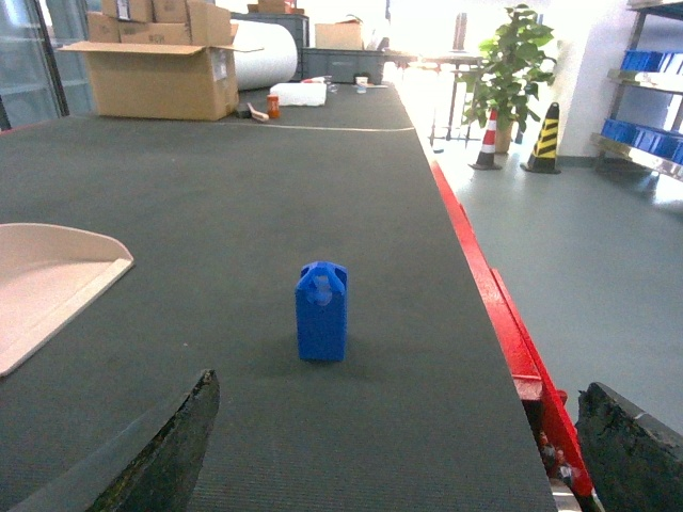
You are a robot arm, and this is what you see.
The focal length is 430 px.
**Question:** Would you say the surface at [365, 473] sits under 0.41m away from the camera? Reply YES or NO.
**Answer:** YES.

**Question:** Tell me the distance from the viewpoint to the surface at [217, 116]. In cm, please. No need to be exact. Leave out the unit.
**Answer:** 153

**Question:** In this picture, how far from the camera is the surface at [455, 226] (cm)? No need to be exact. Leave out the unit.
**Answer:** 75

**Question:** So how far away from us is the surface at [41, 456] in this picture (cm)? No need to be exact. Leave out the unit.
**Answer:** 32

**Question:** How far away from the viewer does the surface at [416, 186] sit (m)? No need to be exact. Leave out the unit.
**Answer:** 0.94

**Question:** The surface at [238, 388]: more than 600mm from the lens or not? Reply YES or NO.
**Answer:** NO.

